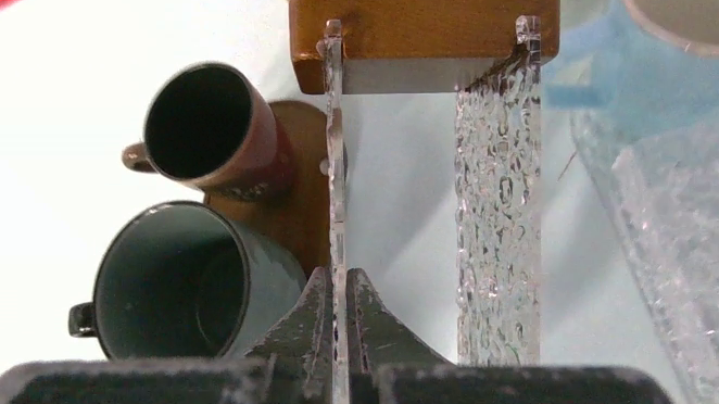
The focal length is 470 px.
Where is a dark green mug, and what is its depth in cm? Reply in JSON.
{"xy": [199, 282], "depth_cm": 30.7}
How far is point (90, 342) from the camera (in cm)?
37.0
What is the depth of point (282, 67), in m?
0.372
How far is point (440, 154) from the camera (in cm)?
31.5
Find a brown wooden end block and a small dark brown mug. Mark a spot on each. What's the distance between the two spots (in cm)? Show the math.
Brown wooden end block: pixel (426, 38), depth ≈ 12.9 cm
Small dark brown mug: pixel (215, 147), depth ≈ 28.5 cm
Gap in the image plane ≈ 10.1 cm
Depth gap = 28.5 - 12.9 = 15.6 cm
Distance = sqrt(gap in the image plane^2 + depth gap^2) = sqrt(10.1^2 + 15.6^2) = 18.6 cm
